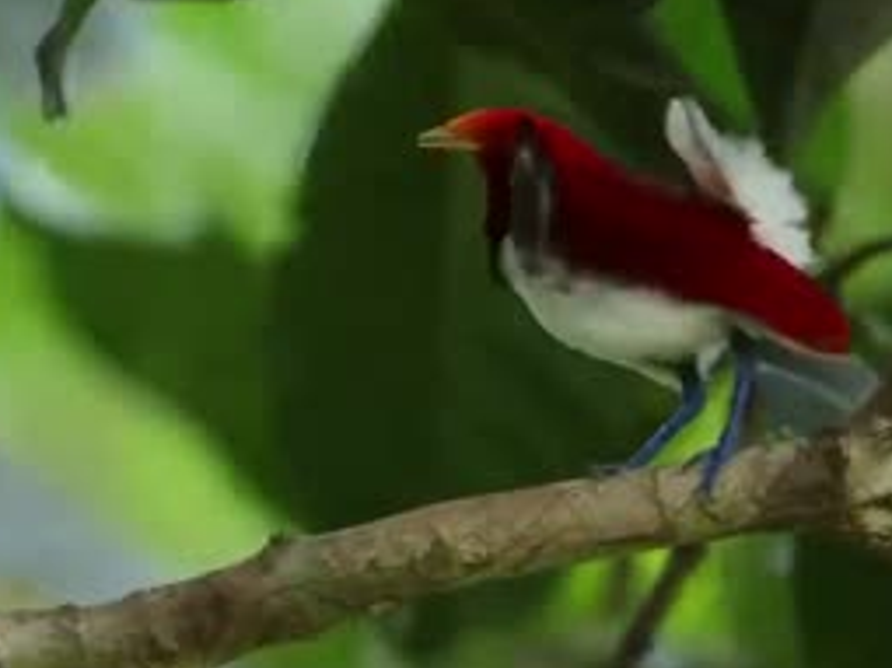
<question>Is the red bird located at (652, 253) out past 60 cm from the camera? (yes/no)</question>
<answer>yes</answer>
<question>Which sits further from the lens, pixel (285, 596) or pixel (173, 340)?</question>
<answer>pixel (173, 340)</answer>
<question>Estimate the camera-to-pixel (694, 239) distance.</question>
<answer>134 cm</answer>
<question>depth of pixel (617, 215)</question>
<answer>135 cm</answer>
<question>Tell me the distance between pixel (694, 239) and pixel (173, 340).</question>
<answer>69 cm</answer>
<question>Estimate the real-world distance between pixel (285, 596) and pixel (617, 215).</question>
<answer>16 cm</answer>
